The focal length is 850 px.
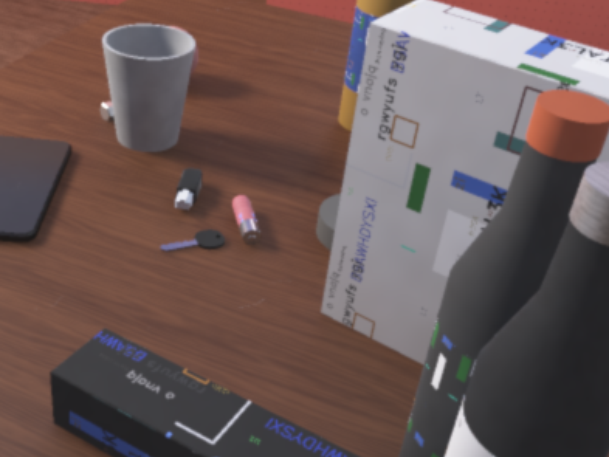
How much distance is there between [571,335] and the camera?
31.4 centimetres

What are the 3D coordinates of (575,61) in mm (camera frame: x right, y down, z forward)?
(140, -87, 455)

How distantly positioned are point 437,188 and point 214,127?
0.35 meters

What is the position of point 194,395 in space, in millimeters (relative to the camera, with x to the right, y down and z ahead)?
(-59, 90, 448)

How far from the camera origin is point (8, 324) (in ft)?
1.76

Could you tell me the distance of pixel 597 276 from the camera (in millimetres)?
301

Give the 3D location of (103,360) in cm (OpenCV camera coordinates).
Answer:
(-11.2, 7.3, 46.1)

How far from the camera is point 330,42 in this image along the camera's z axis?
1.01m

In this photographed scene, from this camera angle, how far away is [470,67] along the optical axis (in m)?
0.45

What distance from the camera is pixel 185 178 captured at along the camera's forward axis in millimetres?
686

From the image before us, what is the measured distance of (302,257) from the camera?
63.8 cm

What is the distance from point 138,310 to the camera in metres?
0.56

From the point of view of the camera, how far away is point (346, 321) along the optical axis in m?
0.57
